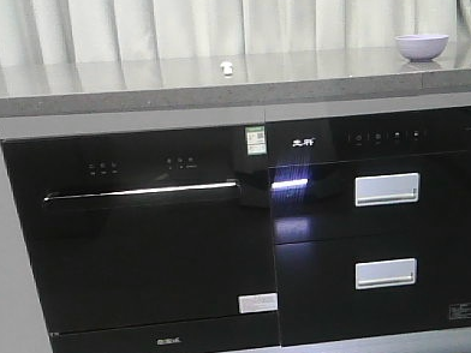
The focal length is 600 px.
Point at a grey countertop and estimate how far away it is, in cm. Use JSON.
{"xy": [291, 82], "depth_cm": 134.1}
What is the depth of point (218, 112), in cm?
135.5
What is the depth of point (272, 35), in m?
1.907
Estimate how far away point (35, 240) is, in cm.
141.6
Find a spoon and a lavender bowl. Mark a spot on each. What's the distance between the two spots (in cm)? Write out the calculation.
Spoon: at (226, 67), depth ≈ 154.3 cm
Lavender bowl: at (422, 45), depth ≈ 147.4 cm
Offset in the image plane ≈ 49.1 cm
Depth offset = 154.3 − 147.4 = 6.9 cm
Total distance = √(offset in the image plane² + depth offset²) = √(49.1² + 6.9²) = 49.6 cm
